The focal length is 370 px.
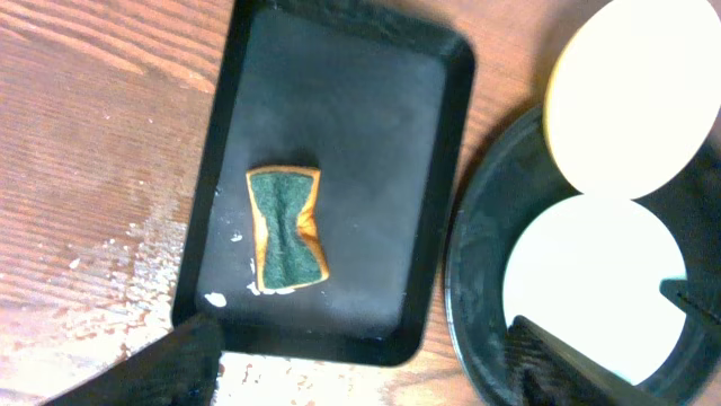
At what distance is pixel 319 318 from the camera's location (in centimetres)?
30.9

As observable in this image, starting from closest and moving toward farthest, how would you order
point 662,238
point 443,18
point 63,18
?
point 63,18 < point 443,18 < point 662,238

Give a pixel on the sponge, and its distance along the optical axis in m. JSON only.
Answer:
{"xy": [287, 229], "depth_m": 0.276}

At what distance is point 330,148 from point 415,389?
9.11 inches

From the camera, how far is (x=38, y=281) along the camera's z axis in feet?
0.857

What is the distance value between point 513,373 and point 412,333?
0.229 m

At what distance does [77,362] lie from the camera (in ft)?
0.881

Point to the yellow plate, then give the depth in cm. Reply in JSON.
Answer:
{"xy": [637, 90], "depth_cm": 33.1}

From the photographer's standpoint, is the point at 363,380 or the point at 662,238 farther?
the point at 662,238

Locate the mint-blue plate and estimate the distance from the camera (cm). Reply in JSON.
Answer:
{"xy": [592, 283], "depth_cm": 36.9}

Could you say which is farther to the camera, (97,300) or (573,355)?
(97,300)

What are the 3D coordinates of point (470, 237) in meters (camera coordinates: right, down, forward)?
(0.098, 0.031, 0.336)

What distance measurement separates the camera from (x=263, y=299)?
0.297 metres

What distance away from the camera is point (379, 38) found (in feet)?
1.011

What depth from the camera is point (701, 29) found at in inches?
12.50

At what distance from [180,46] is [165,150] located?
8.0 centimetres

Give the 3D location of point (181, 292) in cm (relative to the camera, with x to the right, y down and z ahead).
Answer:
(-12.9, 6.3, 25.9)

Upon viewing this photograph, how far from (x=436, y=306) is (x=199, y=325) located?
28.2 cm

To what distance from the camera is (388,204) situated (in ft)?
1.047

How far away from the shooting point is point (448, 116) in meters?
0.318
